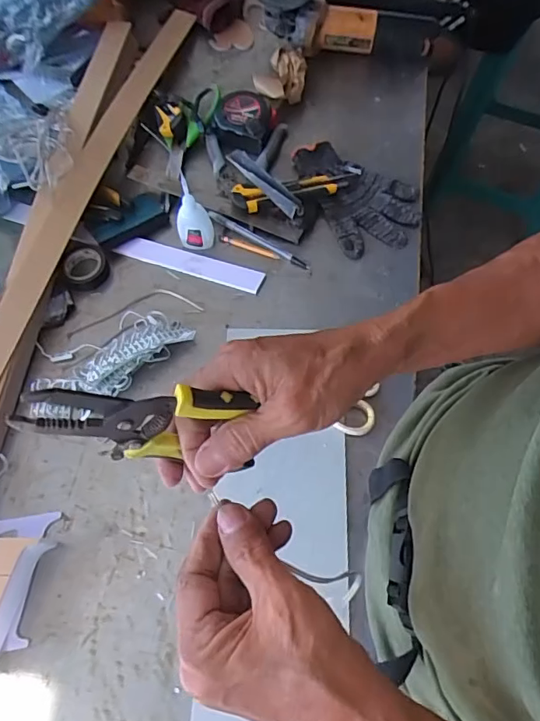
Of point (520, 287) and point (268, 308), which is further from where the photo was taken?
point (268, 308)

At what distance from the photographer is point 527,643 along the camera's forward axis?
0.248m

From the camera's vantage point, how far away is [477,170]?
1.692 metres

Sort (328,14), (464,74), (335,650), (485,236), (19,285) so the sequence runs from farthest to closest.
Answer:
(485,236) > (464,74) > (328,14) > (19,285) > (335,650)

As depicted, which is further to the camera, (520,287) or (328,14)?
(328,14)

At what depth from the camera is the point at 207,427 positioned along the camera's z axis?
29.4 cm

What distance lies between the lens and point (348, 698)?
0.763 ft

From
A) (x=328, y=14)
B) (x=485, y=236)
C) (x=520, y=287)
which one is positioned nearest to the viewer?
(x=520, y=287)

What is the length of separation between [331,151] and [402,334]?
501mm

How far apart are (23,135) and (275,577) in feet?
2.275

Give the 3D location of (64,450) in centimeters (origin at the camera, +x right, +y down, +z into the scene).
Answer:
(-22.5, 9.9, 55.7)

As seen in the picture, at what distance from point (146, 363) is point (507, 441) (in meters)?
0.408

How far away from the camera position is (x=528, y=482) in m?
0.267

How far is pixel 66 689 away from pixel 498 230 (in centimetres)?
168.4

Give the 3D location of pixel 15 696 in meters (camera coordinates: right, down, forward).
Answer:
(-0.231, 0.304, 0.460)

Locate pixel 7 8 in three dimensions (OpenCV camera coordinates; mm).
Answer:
(-382, -511, 737)

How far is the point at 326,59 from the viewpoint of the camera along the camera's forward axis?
79.5cm

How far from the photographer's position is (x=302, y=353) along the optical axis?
0.284 m

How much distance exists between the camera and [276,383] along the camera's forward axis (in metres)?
0.282

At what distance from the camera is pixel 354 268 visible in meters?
0.648

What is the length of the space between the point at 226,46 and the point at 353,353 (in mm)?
756

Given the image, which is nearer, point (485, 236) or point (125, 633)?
point (125, 633)

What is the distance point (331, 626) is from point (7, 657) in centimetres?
38.1
